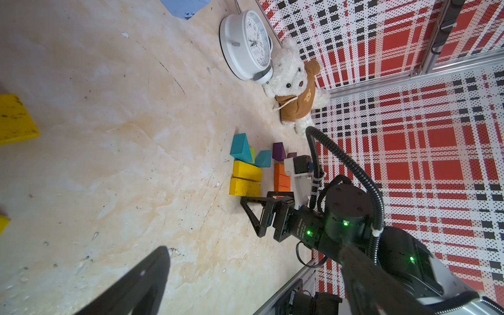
Prompt: I'd like to know the width of the teal block at <240, 149>. [mm] No need to be exact. Return JSON.
Response: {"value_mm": 38}

Prompt: What distance separates the teal block at <240, 149> from the camera, in mm? No need to be exact. Return JSON.
Response: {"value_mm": 335}

Prompt: i need the depth for the blue toy at <186, 10>
[mm] No need to be exact. Return JSON.
Response: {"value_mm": 248}

Prompt: How long would a straight line from the short yellow block at <247, 172> to the teal block at <240, 149> be, in mm? No need to be exact. Return JSON.
Response: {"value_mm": 54}

